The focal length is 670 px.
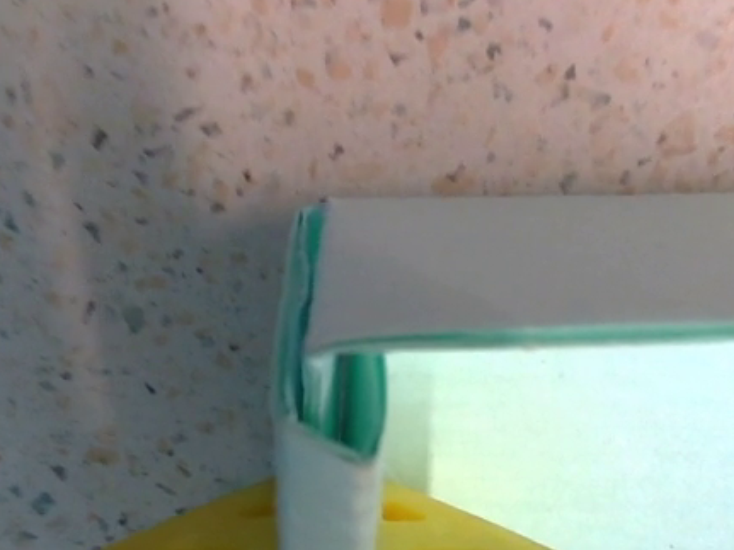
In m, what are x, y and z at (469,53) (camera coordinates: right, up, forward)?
(0.013, 0.029, 0.088)

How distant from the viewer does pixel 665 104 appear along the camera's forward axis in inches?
3.49

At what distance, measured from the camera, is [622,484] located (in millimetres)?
106

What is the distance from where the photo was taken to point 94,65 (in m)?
0.090

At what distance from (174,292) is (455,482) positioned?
0.174ft

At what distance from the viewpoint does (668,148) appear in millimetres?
90

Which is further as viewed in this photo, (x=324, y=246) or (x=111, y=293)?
(x=111, y=293)

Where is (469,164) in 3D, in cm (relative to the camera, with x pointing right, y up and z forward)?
(1.4, 1.5, 9.2)

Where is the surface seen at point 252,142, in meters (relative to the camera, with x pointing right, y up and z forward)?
(-0.016, 0.019, 0.092)

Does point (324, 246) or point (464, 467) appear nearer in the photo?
point (324, 246)

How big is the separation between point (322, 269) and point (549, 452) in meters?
0.057

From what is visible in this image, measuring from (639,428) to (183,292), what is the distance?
72 millimetres

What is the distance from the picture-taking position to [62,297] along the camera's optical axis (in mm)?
100

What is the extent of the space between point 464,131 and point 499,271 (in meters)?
0.032

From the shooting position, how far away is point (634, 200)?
0.279ft

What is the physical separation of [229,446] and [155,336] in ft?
0.071

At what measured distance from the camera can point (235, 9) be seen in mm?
87

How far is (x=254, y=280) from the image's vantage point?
9.8cm

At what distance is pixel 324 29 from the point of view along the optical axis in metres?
0.087

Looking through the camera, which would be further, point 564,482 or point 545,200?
point 564,482

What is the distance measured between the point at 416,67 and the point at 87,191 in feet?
0.166
